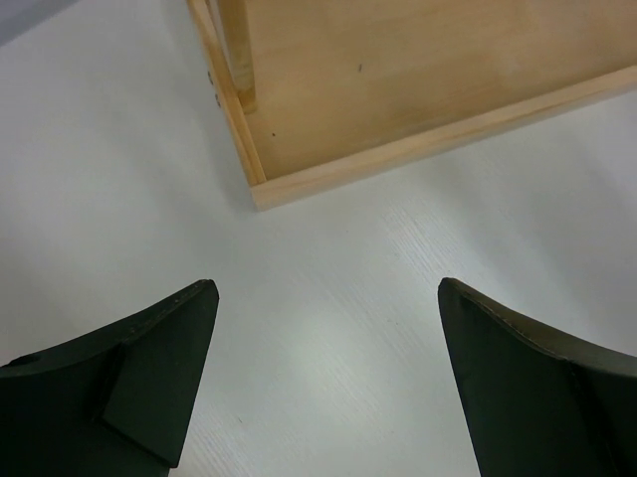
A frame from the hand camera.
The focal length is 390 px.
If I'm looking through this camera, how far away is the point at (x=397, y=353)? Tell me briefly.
15.3 inches.
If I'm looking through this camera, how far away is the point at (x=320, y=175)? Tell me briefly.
13.5 inches.
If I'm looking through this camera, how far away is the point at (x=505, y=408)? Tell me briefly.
3.7 inches.
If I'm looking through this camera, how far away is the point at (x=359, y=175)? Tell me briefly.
15.1 inches.
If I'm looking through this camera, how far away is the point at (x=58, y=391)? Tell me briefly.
2.5 inches.
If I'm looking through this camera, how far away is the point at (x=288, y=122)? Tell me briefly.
15.4 inches.
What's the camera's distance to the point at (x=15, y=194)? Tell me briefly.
Close to 14.2 inches.
